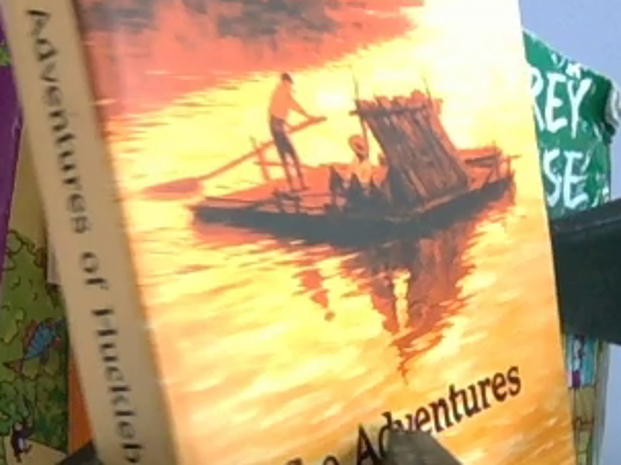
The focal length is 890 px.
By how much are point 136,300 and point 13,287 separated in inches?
2.65

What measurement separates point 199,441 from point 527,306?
0.084m

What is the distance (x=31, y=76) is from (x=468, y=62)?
83 millimetres

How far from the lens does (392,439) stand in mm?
136

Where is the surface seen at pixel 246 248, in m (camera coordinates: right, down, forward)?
(-0.009, 0.002, 0.123)

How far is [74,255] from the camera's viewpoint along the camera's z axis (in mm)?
115

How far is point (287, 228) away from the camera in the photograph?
0.420 ft

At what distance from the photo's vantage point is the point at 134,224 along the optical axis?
0.112 m

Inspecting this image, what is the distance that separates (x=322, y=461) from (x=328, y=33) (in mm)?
64

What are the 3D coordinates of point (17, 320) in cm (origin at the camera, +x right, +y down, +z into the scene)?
(-5.6, 1.7, 16.9)

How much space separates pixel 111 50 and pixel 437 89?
2.55 inches

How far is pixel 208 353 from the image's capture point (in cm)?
11.6

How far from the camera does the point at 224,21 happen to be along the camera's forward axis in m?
0.124

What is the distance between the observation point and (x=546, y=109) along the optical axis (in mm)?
248

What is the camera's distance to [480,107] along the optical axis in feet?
0.552

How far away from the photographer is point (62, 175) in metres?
0.115

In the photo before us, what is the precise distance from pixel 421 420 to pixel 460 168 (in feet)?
0.150

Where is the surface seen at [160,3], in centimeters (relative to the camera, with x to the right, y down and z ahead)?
(-1.9, -2.9, 11.7)
